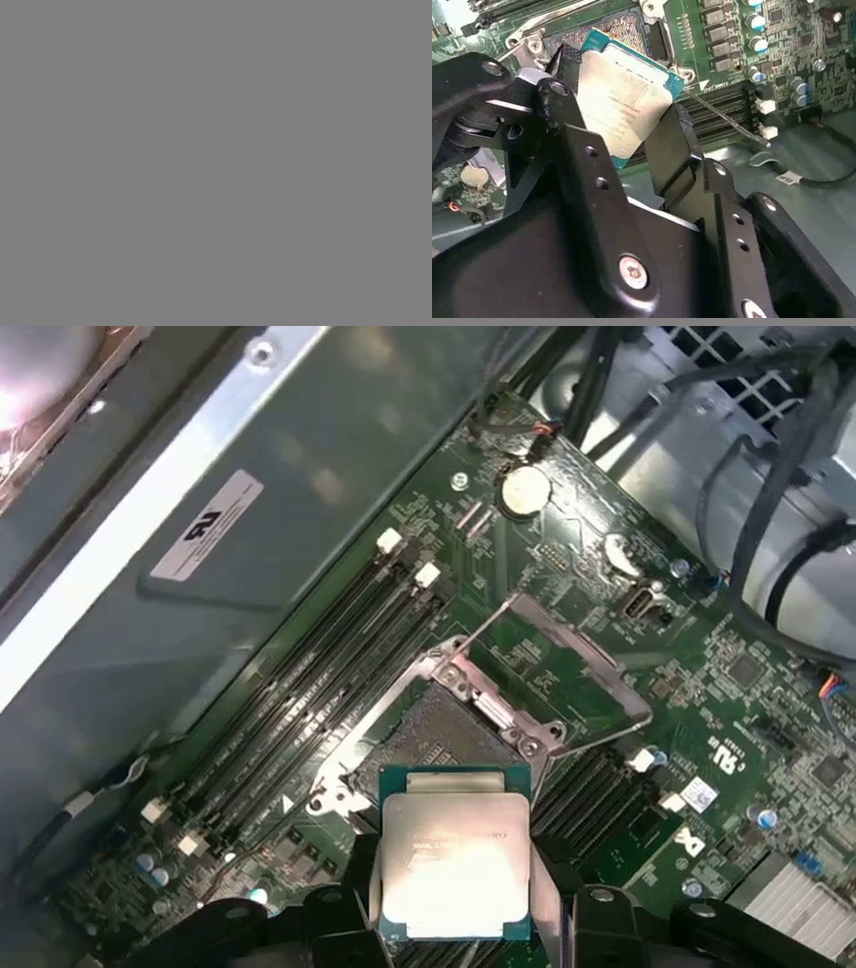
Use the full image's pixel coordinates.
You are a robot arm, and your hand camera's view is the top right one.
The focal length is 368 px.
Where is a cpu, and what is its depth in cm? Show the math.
Position in the image: (624, 103)
Endpoints: (579, 68), (654, 126)
Size in pixels = √((654 − 579)² + (126 − 68)²) = 95 px
Physical size ≈ 3.9 cm
Depth = focal length × physical size / size in pixels = 368 × 3.9 / 95 = 15.1 cm
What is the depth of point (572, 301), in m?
0.061
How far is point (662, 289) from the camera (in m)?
0.071
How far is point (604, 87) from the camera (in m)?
0.142
